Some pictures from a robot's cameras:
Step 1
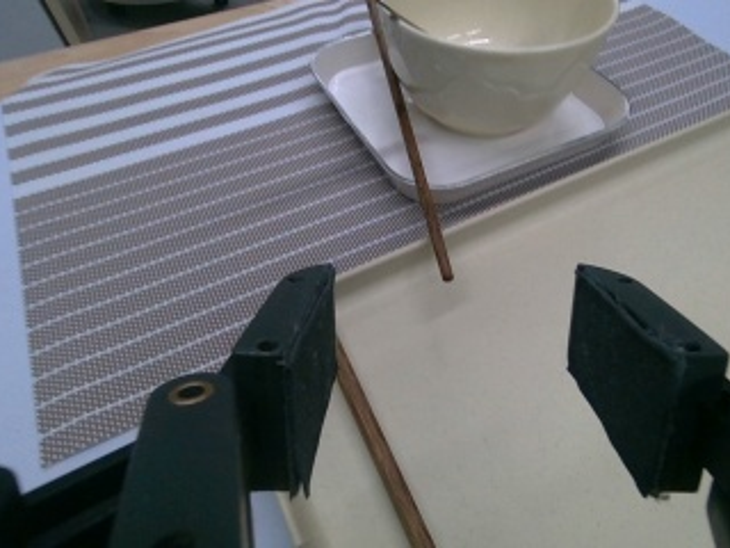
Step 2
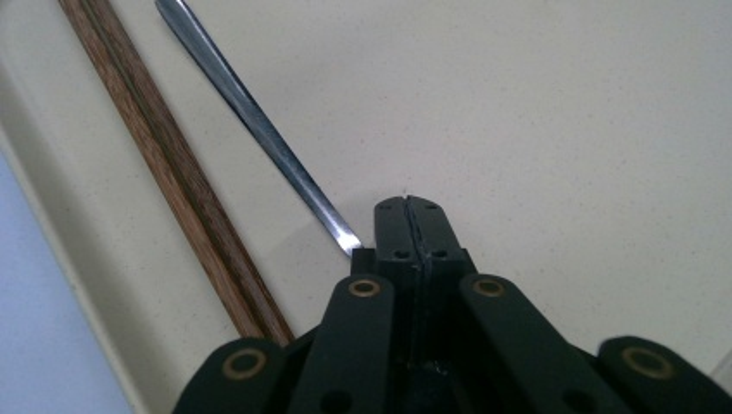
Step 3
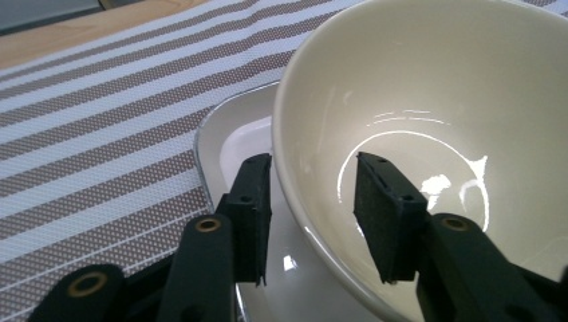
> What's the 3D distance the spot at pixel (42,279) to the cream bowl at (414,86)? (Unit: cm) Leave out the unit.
18.5
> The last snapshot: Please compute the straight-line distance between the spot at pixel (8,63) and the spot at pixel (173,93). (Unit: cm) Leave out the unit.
14.4
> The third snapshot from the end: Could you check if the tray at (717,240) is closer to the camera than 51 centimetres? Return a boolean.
True
